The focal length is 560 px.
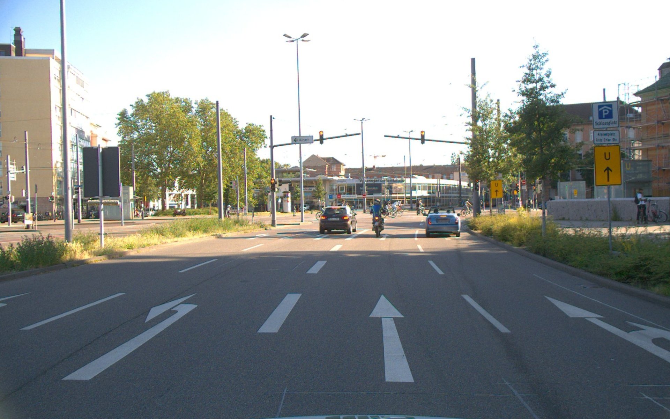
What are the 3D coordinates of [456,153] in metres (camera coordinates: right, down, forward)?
(6.39, -2.75, 30.87)

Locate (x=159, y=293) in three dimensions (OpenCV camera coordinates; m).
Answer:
(-3.20, 1.47, 9.99)

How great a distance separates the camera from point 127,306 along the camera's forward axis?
28.8 ft

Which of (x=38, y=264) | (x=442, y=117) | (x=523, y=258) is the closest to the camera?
(x=38, y=264)

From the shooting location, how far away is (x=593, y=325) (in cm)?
739

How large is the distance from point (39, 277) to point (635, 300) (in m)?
11.8

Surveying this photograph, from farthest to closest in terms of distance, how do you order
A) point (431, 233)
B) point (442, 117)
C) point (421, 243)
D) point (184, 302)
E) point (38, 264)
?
point (442, 117) → point (431, 233) → point (421, 243) → point (38, 264) → point (184, 302)

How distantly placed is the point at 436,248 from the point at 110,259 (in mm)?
10459

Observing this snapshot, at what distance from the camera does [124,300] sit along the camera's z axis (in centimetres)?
940

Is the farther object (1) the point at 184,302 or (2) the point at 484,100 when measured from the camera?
(2) the point at 484,100

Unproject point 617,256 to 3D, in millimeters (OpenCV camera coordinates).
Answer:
(5615, 977, 11420)

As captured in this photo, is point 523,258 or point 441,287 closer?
point 441,287

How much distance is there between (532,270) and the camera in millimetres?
13492

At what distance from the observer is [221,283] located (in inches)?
444

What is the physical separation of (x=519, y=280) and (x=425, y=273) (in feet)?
7.10

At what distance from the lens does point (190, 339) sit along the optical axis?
657cm

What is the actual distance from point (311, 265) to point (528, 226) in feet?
36.6

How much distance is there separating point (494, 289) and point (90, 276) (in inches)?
340

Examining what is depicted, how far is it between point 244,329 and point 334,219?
72.8 ft

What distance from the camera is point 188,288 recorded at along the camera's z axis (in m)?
10.6

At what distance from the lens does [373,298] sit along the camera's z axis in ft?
31.1

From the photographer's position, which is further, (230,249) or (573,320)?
(230,249)

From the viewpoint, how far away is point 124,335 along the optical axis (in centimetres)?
681
